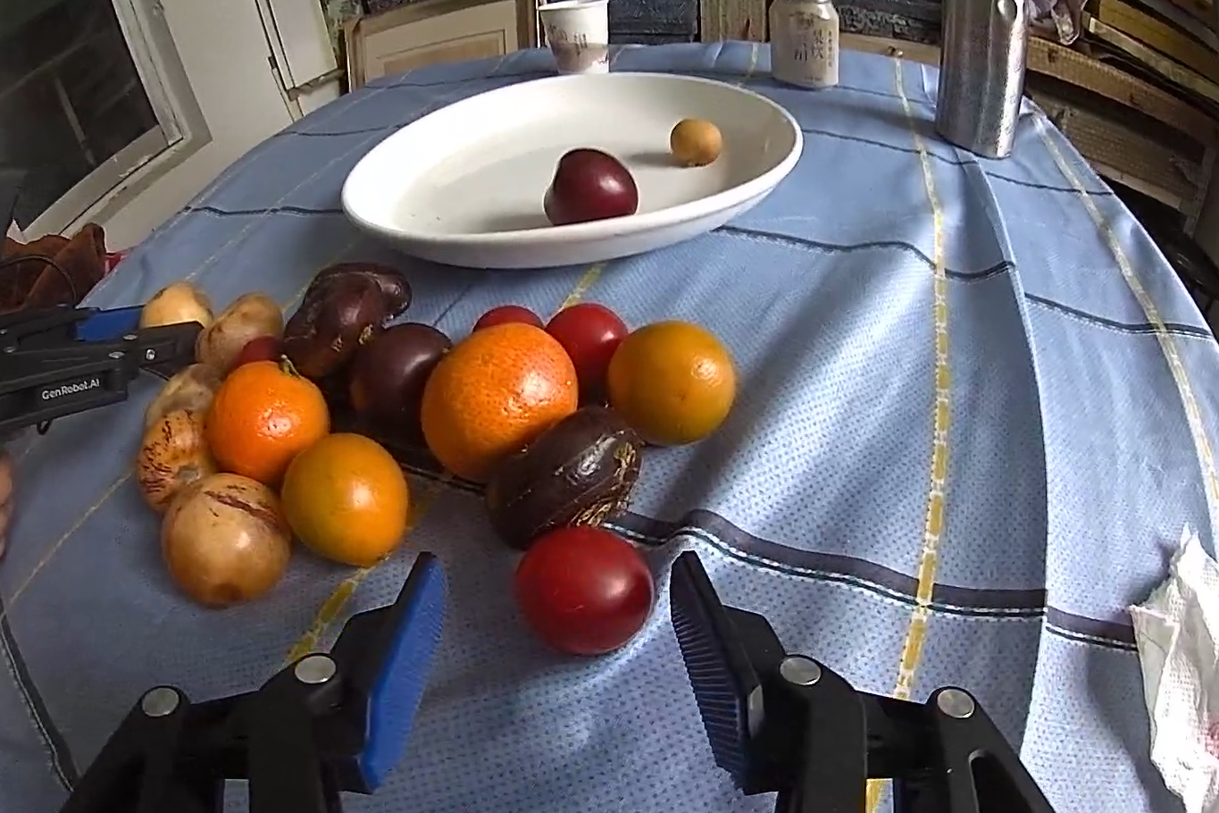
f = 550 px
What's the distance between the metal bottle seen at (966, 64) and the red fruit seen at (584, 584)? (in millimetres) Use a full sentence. The straight-line distance between the metal bottle seen at (966, 64) and the red fruit seen at (584, 584) is 443 mm.
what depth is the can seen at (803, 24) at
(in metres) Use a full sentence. The can seen at (803, 24) sits 0.347 m from the camera.
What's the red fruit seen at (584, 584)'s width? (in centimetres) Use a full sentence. In reality, the red fruit seen at (584, 584) is 3.1 cm wide.
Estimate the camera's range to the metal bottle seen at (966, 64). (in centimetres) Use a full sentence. The metal bottle seen at (966, 64) lies at roughly 25.4 cm from the camera.
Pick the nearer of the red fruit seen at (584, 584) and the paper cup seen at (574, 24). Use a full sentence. The red fruit seen at (584, 584) and the paper cup seen at (574, 24) differ in depth, and the closer of them is the red fruit.
